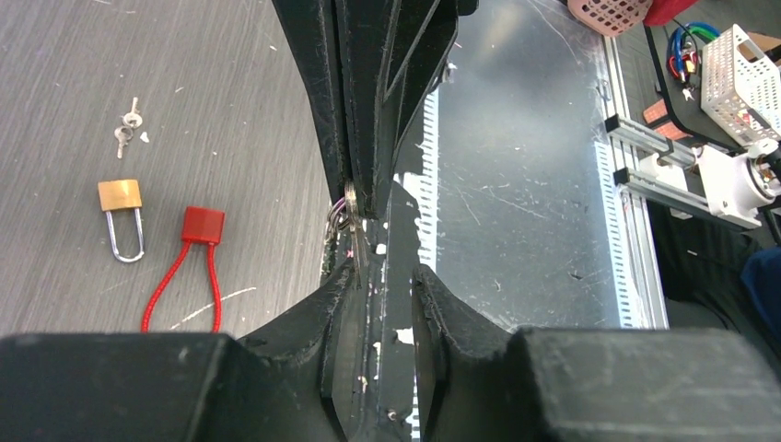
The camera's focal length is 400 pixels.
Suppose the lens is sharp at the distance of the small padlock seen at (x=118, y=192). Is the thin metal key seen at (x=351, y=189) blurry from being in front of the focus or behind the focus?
in front of the focus
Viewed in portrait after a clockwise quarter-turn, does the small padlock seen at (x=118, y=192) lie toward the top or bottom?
top
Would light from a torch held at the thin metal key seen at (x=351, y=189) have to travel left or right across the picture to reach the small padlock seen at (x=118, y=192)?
left
